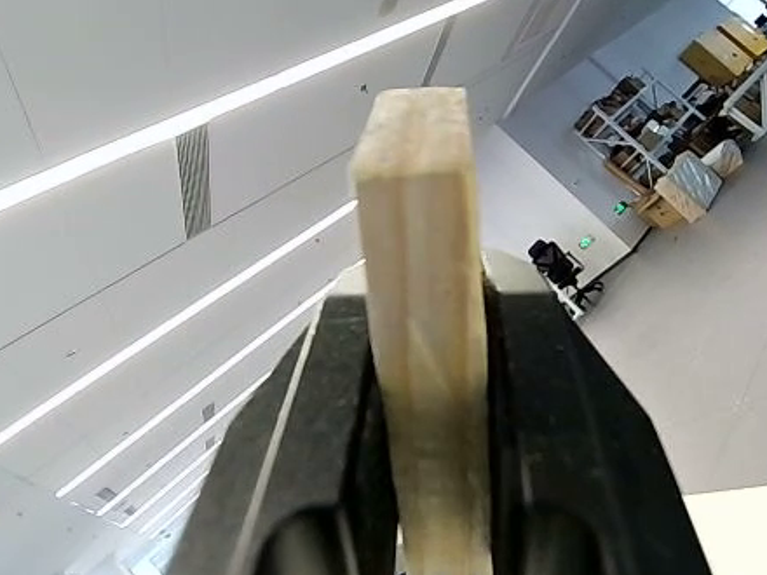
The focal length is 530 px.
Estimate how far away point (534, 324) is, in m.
0.07
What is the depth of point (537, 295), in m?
0.08
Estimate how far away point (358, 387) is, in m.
0.07
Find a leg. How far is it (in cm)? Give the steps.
Pixel: (420, 279)
Edge pixels: (375, 365), (486, 354)
Apparent size = sqrt((486 - 375)**2 + (365 - 354)**2) = 112 px
Actual size ~ 1.4 cm
Depth = focal length * actual size / apparent size = 530 * 1.4 / 112 = 6.6 cm
